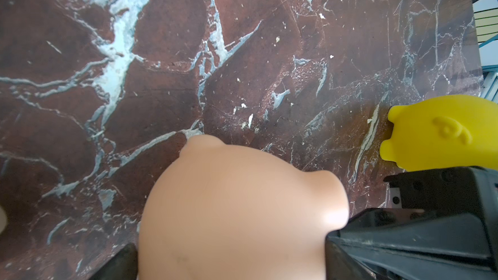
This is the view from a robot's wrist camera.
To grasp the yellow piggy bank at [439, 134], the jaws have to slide right.
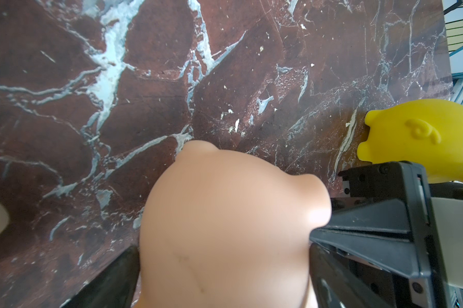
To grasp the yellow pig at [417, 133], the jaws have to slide right.
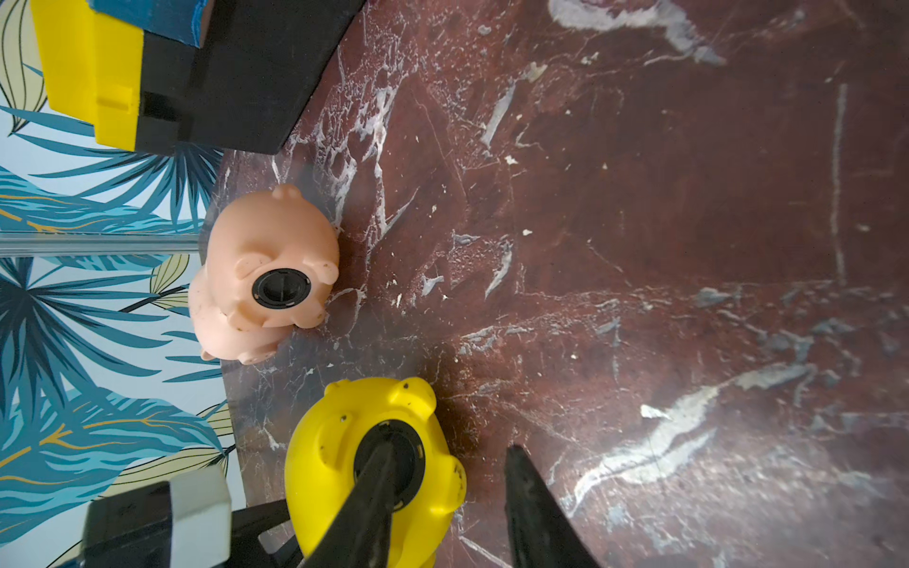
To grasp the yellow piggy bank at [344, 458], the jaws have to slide left.
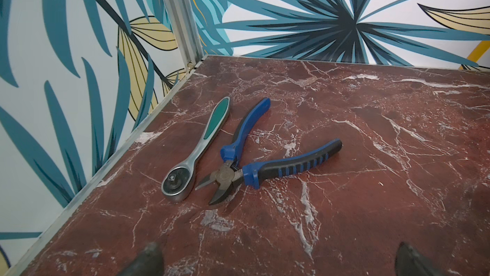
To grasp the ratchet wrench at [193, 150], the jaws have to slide left.
